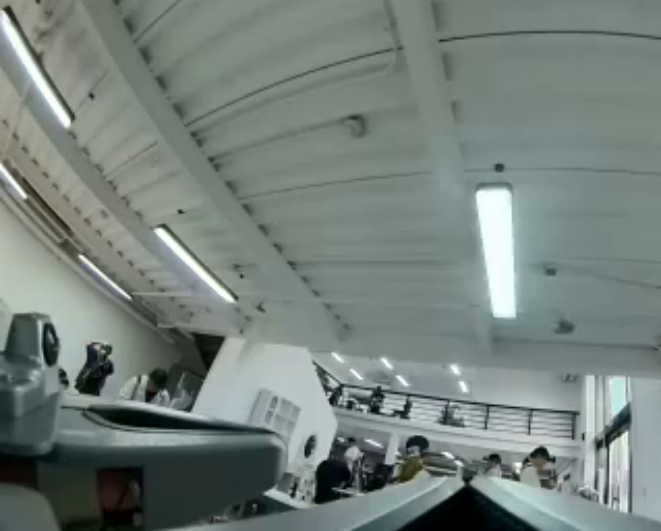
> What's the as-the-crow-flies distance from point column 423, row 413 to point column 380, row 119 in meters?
4.86 m
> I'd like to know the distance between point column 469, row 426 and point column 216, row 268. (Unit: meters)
4.55 m
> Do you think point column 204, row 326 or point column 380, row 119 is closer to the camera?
Point column 380, row 119
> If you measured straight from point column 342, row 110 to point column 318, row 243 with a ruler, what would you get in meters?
1.30 m
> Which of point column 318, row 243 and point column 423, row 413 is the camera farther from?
Point column 423, row 413
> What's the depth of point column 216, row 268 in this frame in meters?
4.06 m
